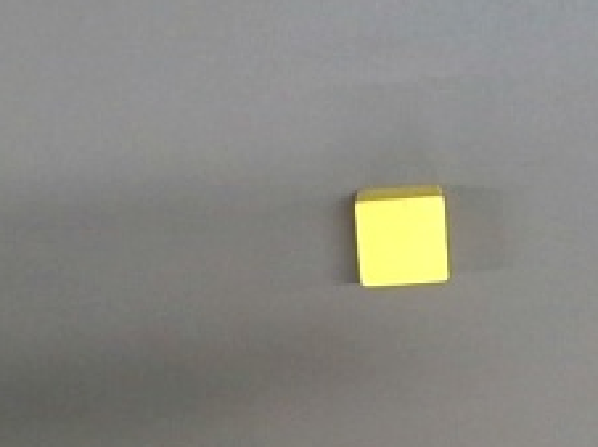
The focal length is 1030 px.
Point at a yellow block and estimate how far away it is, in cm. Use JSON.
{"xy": [398, 220], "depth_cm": 56.6}
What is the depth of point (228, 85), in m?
0.602
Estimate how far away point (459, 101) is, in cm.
60.6
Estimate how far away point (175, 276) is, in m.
0.623
